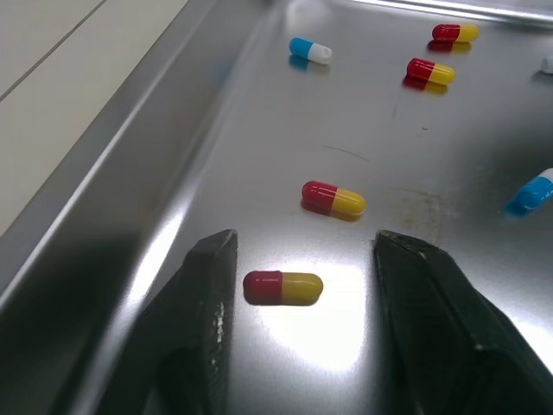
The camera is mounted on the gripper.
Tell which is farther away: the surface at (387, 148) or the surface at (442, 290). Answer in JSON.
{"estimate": "surface at (387, 148)"}
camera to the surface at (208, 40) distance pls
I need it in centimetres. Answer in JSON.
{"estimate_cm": 12.8}
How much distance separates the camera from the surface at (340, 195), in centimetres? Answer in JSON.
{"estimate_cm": 10.5}
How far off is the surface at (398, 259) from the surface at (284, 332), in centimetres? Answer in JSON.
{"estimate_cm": 3.6}
